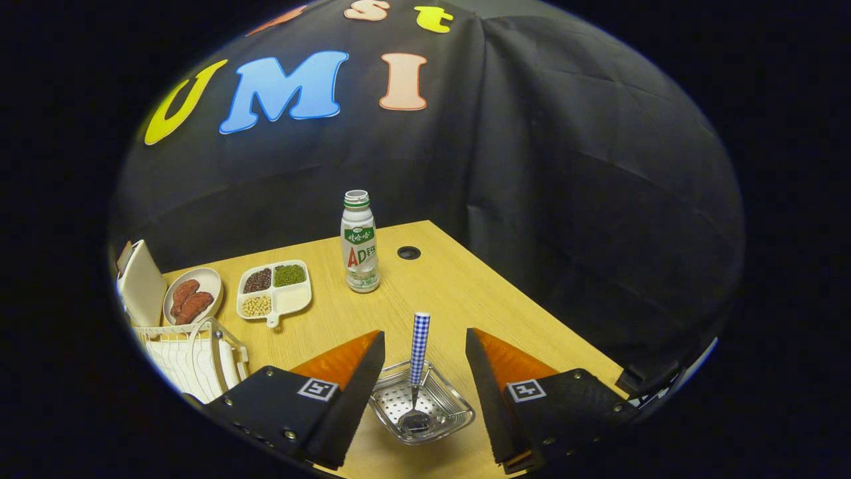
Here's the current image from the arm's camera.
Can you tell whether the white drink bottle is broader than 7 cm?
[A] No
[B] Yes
A
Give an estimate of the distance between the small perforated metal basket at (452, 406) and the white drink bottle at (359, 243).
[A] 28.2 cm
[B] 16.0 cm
A
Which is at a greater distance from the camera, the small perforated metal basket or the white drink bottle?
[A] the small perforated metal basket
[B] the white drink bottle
B
